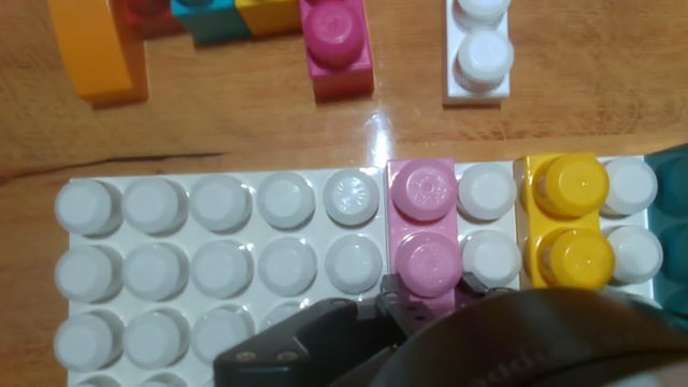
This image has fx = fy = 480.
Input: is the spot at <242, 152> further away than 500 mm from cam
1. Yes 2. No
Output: 2
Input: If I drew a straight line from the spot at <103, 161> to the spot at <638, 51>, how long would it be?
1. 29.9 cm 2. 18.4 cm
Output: 1
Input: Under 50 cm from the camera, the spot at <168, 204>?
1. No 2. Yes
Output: 2
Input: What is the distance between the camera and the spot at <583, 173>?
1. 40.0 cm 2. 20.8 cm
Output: 2
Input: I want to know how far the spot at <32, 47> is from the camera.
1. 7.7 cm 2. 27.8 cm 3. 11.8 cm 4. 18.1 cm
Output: 2
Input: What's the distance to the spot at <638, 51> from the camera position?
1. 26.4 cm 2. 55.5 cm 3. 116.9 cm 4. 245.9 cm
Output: 1
